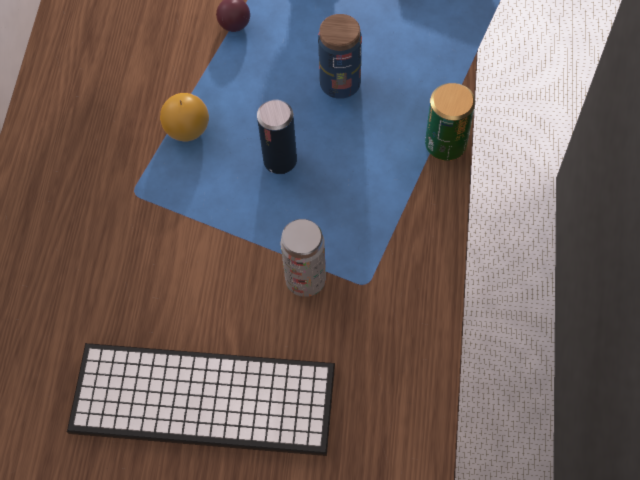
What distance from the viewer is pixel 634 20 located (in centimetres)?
172.7

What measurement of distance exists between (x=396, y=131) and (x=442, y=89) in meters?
0.14

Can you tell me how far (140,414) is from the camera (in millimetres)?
1380

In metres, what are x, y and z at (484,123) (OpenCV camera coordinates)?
(0.410, -0.290, 2.502)

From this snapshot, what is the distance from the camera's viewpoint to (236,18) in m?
1.65

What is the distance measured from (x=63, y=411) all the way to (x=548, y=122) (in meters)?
1.53

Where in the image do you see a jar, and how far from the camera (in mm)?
(340,56), 1521 mm

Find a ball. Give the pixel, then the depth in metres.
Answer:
(233, 15), 1.647 metres

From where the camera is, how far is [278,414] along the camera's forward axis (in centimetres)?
137.6

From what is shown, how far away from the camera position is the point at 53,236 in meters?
1.53

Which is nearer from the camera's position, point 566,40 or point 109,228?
point 109,228

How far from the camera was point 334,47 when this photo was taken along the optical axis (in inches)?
59.38

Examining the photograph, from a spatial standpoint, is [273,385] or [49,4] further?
[49,4]

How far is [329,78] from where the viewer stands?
158.0 cm

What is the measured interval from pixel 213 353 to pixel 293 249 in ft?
0.66

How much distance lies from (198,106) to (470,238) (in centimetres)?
99.2

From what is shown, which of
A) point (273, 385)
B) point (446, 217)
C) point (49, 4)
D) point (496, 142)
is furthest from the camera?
point (496, 142)

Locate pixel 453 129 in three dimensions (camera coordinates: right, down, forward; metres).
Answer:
(0.198, -0.163, 1.486)

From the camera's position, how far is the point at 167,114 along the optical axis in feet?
5.08
